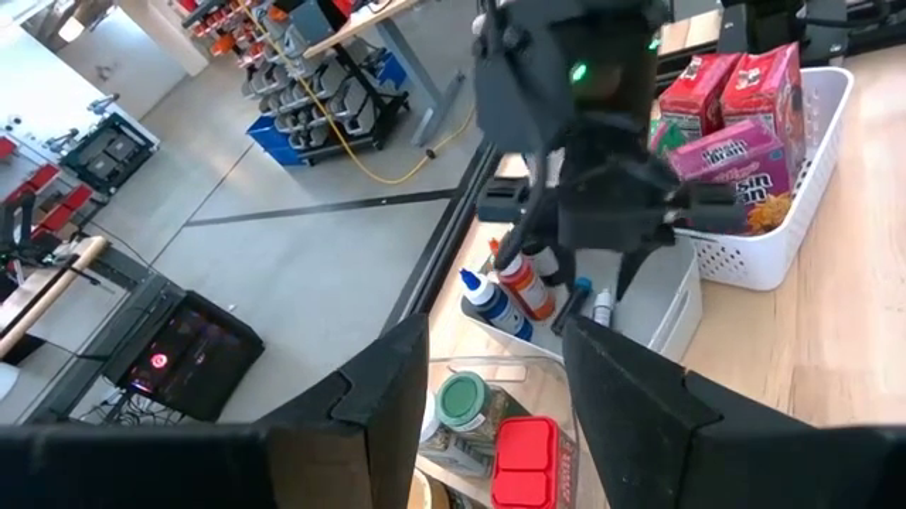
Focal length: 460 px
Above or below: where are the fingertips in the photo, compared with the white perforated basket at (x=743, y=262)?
below
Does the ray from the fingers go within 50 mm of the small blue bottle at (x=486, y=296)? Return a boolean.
false
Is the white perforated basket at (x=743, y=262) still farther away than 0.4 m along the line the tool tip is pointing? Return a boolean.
false
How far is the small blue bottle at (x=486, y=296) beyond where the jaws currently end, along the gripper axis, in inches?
11.9 in
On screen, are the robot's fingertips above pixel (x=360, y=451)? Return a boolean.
true
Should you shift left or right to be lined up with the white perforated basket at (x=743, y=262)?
right
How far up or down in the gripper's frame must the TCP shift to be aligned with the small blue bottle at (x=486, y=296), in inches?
down 5.0 in
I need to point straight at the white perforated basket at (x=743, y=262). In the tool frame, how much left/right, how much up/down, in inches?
right 8.7 in, down 2.9 in
